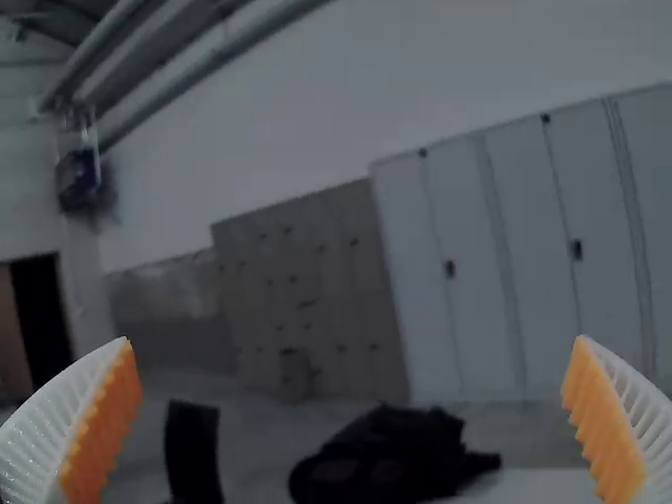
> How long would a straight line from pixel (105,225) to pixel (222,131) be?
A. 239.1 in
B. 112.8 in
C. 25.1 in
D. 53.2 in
B.
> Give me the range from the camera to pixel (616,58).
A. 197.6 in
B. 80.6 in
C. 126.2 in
C.
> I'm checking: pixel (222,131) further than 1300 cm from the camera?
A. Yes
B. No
B.
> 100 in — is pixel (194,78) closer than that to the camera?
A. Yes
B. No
B.
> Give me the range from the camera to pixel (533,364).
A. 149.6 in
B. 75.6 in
A.
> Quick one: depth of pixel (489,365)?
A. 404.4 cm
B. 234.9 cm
A.
